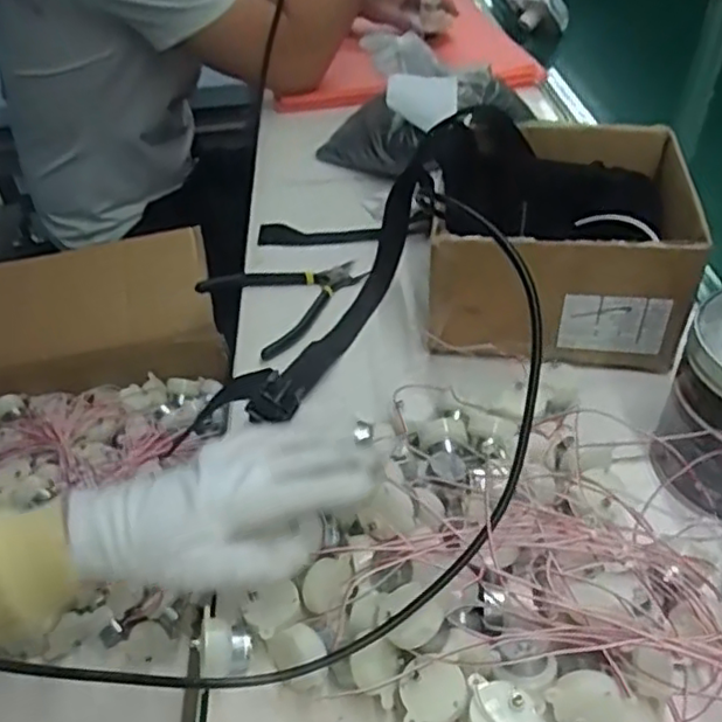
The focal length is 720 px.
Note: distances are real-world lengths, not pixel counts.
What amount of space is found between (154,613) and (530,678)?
12.28 inches

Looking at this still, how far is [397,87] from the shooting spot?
0.790 metres

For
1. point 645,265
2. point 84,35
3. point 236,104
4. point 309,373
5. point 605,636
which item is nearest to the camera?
point 605,636

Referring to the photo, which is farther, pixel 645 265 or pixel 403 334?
pixel 403 334

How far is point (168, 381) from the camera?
69.4cm

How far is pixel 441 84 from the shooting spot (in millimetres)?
803

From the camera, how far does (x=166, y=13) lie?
2.909ft

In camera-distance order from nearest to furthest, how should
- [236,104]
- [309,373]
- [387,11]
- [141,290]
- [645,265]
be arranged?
[645,265] → [309,373] → [141,290] → [387,11] → [236,104]

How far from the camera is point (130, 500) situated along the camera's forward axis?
388 millimetres

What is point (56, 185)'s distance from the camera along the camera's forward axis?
1.023 meters

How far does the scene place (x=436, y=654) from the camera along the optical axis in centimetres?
34.3

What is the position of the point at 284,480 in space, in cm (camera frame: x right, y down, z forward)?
(-4.3, 6.8, 39.0)

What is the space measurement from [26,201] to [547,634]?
6.399ft

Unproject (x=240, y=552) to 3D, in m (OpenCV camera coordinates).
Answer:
(-0.064, 0.101, 0.363)

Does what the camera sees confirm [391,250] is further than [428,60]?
No

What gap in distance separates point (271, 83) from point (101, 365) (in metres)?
0.514

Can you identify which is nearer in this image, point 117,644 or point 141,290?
point 117,644

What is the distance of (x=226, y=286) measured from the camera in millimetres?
665

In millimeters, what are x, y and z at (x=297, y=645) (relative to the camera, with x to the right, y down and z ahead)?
(-34, 149, 357)

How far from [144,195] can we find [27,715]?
775 millimetres

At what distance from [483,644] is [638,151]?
0.473 metres

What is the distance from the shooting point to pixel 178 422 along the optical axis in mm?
653

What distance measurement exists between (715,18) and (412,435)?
54.69 inches
